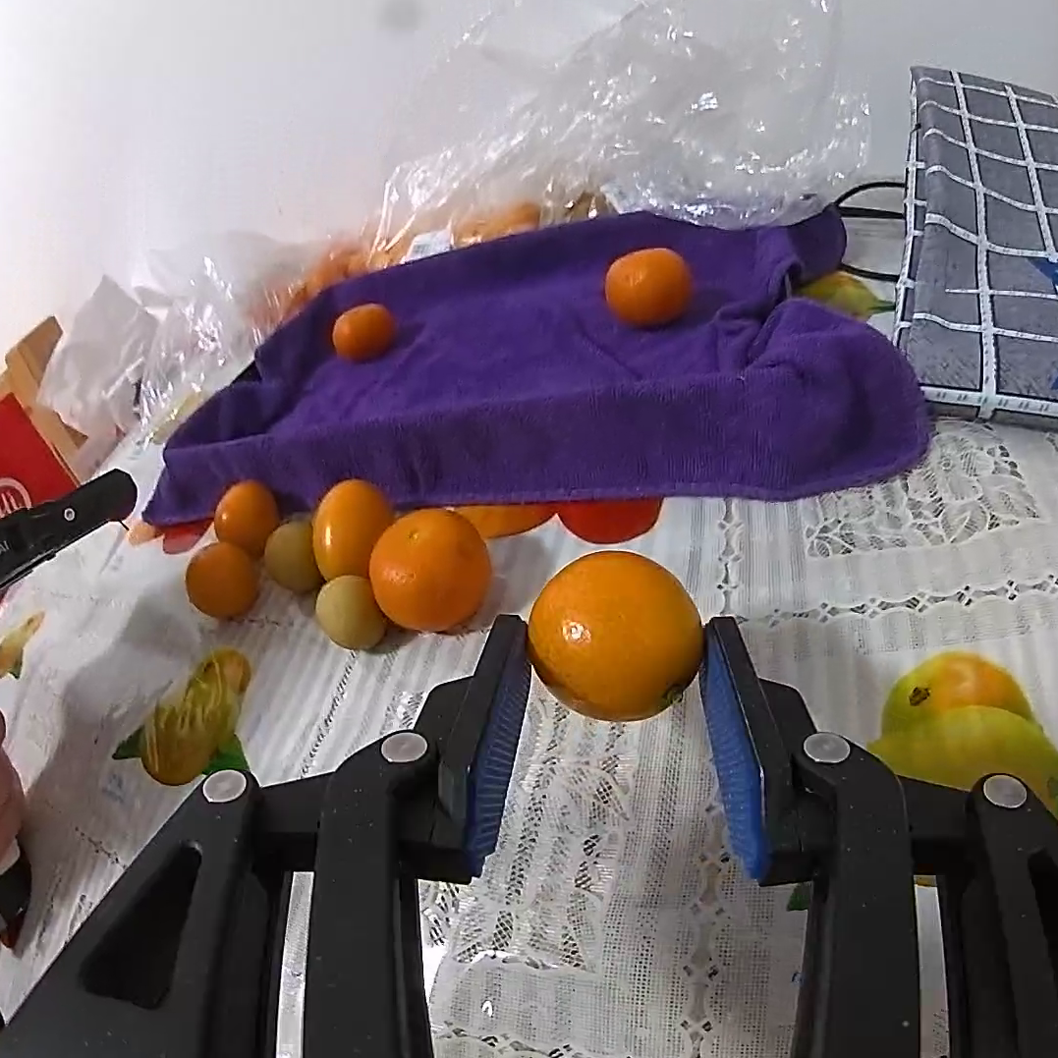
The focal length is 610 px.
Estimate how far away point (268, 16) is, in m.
0.410
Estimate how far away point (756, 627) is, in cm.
15.9
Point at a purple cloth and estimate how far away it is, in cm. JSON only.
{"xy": [431, 419], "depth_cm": 21.6}
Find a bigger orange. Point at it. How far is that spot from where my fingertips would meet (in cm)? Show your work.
Where the fingertips would meet: at (619, 646), depth: about 12.9 cm
Bigger orange: at (616, 628), depth: about 10.2 cm
Ahead = object depth - fingertip depth = 10.2 - 12.9 = -2.7 cm
Right of the fingertips: about -0.1 cm
Down from the fingertips: about -1.1 cm
Distance = sqrt(ahead^2 + right^2 + down^2) = sqrt((-2.7)^2 + (-0.1)^2 + (-1.1)^2) = 2.9 cm
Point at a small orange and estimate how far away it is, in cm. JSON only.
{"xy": [431, 571], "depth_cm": 17.4}
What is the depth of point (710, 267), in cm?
32.1
